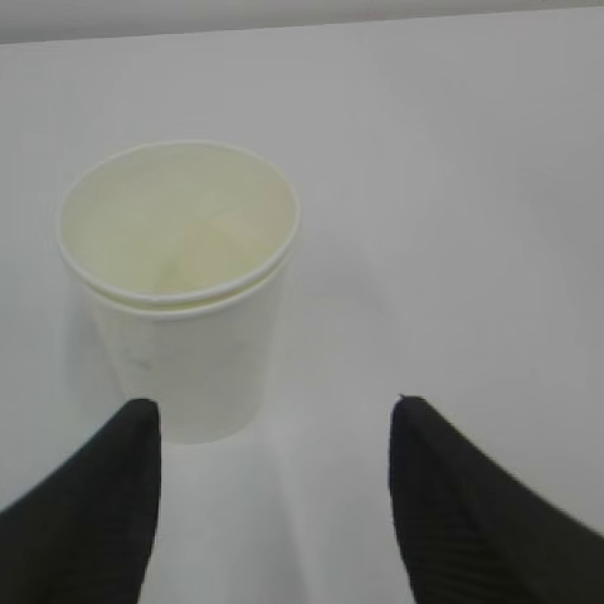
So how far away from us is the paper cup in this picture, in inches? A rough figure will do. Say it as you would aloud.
nine inches
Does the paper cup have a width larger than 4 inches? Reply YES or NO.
NO
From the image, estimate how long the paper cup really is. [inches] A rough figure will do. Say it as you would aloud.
four inches
